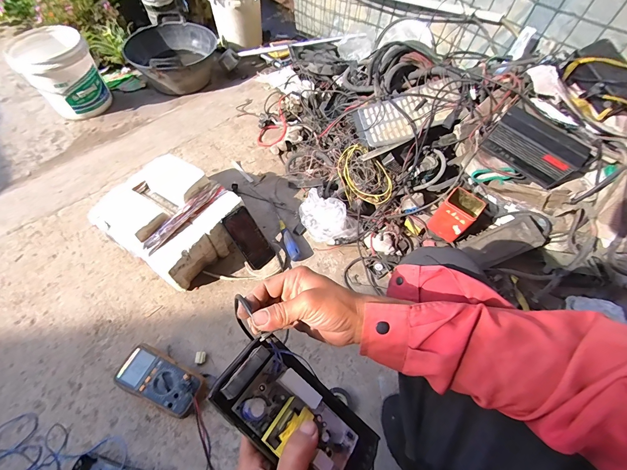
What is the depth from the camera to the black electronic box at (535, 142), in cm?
67.9
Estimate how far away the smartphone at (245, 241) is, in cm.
80.4
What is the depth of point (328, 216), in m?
0.845
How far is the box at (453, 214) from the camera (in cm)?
83.8
